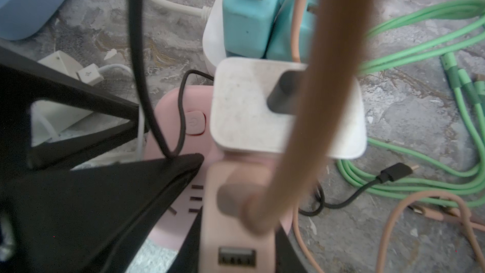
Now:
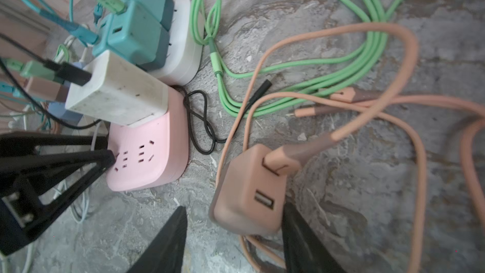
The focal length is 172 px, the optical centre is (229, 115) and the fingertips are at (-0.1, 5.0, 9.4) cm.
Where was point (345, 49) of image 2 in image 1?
[458, 163]
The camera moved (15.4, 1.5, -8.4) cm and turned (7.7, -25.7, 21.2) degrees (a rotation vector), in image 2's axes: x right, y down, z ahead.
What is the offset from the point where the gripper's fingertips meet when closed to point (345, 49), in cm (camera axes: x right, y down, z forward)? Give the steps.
Same point in image 1: (458, 163)
Lens distortion: small
Without the rotation = (458, 163) rotated by (-7.7, 25.7, -21.2) degrees = (1157, 3)
Shift in x = 1157 − 345 = 812 px
Pixels from centre = 1157 − 229 = 928 px
Depth = (focal length × move right − pixels from centre × move ahead) ÷ shift = (172 × 15.4 − 928 × (-8.4)) ÷ 812 = (2648.8 − (-7795.2)) ÷ 812 = 10444 ÷ 812 = 12.9 cm
Right of the camera ≈ 8.7 cm
Down from the camera ≈ -4.6 cm
Offset = (right, down, depth) − fingertips = (8.7, -4.6, 12.9) − (-0.1, 5.0, 9.4) = (8.8, -9.6, 3.5) cm
Would closing now pinch that exact spot? no
